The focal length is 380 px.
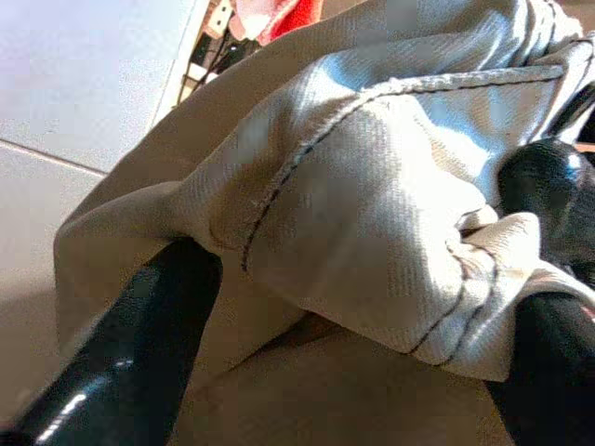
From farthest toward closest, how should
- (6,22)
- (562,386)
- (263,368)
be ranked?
(6,22) > (263,368) > (562,386)

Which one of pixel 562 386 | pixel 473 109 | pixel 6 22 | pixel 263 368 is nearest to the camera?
pixel 562 386

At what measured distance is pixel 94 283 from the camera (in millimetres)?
113

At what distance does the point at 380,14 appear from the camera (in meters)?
0.080

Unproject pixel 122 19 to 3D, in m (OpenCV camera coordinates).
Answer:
(-0.127, -0.146, 0.265)

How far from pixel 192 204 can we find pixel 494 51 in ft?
0.237

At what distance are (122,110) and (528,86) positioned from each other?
277mm

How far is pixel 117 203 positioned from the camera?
3.77 inches

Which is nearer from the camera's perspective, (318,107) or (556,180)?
(318,107)

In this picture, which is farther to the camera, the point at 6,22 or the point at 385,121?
the point at 6,22

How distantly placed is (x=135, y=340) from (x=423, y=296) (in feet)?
0.154

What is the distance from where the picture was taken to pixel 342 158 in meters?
0.062

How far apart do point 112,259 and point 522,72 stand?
11.3 cm

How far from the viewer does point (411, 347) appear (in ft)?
0.206

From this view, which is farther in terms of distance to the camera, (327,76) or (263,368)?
(263,368)

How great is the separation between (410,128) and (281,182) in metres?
0.026

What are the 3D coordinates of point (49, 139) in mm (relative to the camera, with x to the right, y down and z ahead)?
(-179, -60, 264)

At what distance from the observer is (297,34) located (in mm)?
85

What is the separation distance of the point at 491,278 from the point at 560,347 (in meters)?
0.015

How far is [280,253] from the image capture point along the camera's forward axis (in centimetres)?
7.1

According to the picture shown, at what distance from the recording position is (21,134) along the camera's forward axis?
25.5 centimetres

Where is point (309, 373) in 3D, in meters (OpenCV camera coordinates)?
(0.002, 0.039, 0.098)

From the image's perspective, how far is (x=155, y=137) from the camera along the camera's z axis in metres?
0.119
